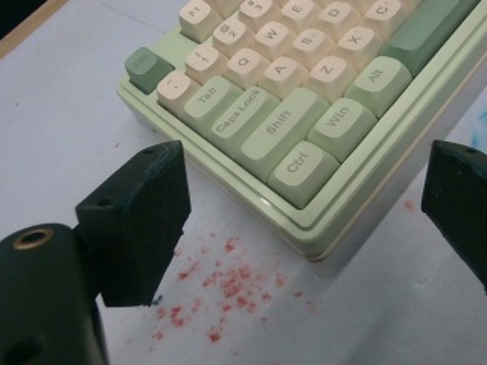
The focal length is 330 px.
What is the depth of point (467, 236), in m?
0.086
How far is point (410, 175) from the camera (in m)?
0.135
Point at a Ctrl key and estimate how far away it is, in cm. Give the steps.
Position in the image: (308, 166)
Edges: (283, 196), (321, 150)
Apparent size = sqrt((321 - 283)^2 + (196 - 150)^2) = 60 px
Actual size: about 2.1 cm
Depth = focal length * actual size / apparent size = 330 * 2.1 / 60 = 11.6 cm
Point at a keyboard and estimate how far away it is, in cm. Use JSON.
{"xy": [302, 88], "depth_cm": 13.4}
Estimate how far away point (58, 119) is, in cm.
22.7
